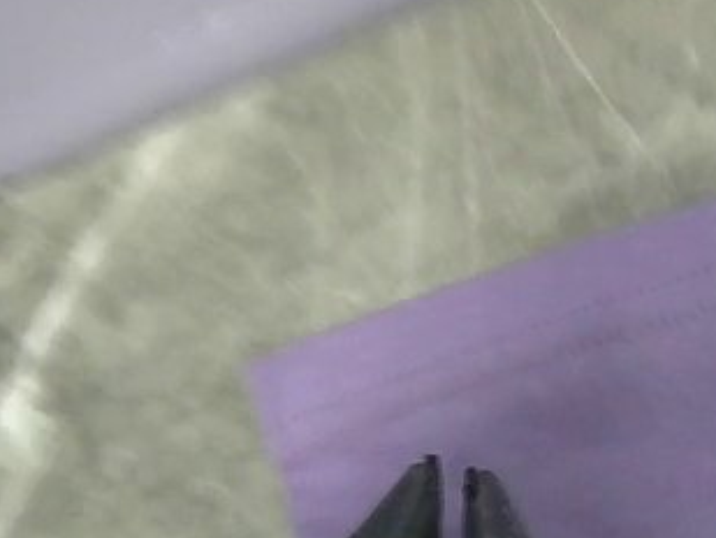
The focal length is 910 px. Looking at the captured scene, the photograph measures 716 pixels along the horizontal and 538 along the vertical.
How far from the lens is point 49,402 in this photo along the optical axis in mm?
184

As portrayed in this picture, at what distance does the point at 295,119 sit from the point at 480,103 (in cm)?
3.5

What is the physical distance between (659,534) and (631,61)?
0.282 ft

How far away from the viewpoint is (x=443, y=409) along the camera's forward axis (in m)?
0.164

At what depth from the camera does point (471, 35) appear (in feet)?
0.570

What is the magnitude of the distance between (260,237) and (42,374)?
51 mm

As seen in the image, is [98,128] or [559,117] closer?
[559,117]

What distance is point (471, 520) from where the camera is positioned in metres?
0.114

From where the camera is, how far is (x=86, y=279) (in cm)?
18.5

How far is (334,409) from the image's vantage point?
0.169 metres

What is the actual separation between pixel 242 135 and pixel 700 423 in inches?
3.98

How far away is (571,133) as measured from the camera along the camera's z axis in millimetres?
167

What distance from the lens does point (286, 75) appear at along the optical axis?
0.596 feet

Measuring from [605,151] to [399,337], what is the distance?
0.167 ft

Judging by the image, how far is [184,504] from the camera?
17.5cm

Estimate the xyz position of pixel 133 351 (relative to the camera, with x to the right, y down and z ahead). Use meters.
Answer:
(-0.043, 0.016, 0.181)

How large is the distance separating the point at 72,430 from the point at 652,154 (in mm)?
122

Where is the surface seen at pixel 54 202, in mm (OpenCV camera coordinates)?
(-58, -12, 189)

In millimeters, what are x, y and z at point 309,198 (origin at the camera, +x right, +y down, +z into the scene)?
(-9, -13, 177)

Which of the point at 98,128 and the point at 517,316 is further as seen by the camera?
the point at 98,128

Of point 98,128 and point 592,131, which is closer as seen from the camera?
point 592,131
